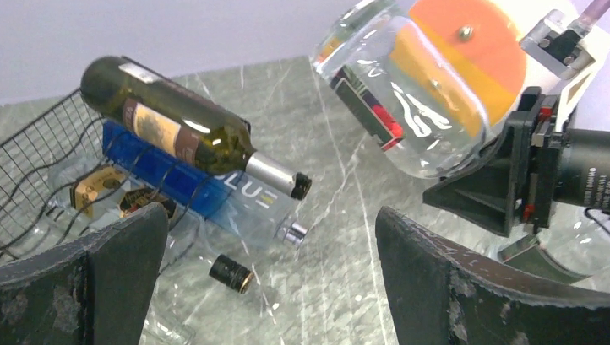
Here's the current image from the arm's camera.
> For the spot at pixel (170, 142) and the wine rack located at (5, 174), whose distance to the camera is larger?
wine rack located at (5, 174)
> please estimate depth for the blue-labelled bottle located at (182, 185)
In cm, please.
46.3
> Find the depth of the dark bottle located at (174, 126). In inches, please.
15.1
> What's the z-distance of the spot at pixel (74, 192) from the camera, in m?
0.416
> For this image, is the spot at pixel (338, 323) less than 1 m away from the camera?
yes
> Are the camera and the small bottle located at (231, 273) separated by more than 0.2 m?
yes
